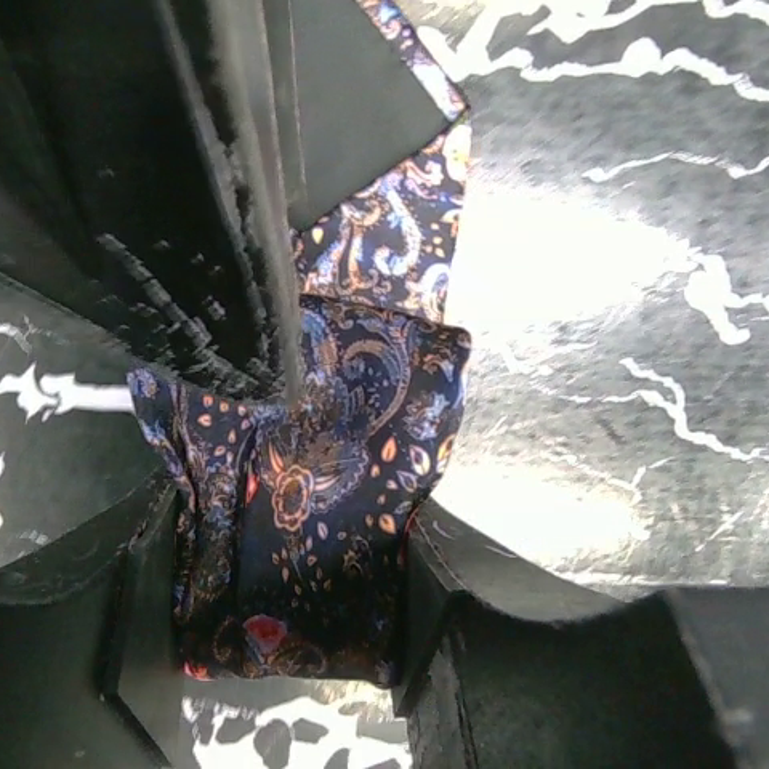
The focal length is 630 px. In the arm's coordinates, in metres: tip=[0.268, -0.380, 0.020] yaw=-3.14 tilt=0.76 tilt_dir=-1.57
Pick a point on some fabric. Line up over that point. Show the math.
Fabric: pixel (303, 495)
Going straight down, the gripper lands at: (292, 471)
Offset right in the image ≈ 0.002 m
Offset up in the image ≈ 0.007 m (measured in the arm's xy plane; from this camera angle, the point appears below the landing spot)
Image right, in the arm's axes = (cos(yaw), sin(yaw)) = (cos(-3.14), sin(-3.14)) = (-1.000, -0.002)
Image up, in the arm's axes = (-sin(yaw), cos(yaw)) = (0.002, -1.000)
Move = offset right × image right + offset up × image up = 0.002 × (-1.000, -0.002) + 0.007 × (0.002, -1.000) = (-0.002, -0.007) m
Target = tip + move = (0.268, -0.380) + (-0.002, -0.007) = (0.266, -0.387) m
Length of the move = √((-0.002)² + (-0.007)²) = 0.007 m
Lined up before moving (within 0.02 m)? 0.007 < 0.02, so yes
